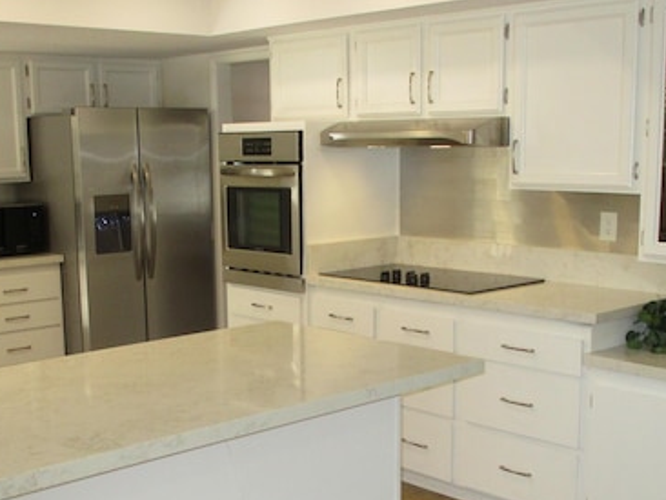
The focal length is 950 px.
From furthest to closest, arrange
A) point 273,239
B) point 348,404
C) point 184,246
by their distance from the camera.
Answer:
point 184,246 > point 273,239 > point 348,404

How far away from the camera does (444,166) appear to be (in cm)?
481

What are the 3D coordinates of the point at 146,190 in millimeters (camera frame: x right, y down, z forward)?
(-1075, -344, 5444)

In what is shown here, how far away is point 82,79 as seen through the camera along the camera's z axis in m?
5.79

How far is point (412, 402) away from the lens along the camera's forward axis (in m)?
4.26

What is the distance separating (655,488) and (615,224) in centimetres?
119

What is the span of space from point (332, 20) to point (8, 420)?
2664mm

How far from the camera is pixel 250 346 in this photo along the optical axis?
306 cm

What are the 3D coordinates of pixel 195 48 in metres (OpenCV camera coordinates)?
(-0.78, -1.14, 5.44)

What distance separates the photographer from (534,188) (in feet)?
13.3

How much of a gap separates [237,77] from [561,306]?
290 centimetres

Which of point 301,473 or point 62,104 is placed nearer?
point 301,473

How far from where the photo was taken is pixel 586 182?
151 inches

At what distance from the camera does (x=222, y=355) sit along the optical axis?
2.93 metres

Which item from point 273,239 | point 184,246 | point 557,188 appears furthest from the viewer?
point 184,246

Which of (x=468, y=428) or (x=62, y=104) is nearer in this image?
(x=468, y=428)

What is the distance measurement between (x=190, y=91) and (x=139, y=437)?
162 inches

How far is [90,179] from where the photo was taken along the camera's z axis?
17.2 feet

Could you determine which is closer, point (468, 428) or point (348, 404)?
point (348, 404)

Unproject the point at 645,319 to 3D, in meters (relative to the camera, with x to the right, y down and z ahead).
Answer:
(1.21, 0.27, 3.71)

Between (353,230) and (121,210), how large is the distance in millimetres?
1421

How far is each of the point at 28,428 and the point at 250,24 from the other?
2837mm

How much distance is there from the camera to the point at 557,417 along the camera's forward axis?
374 cm
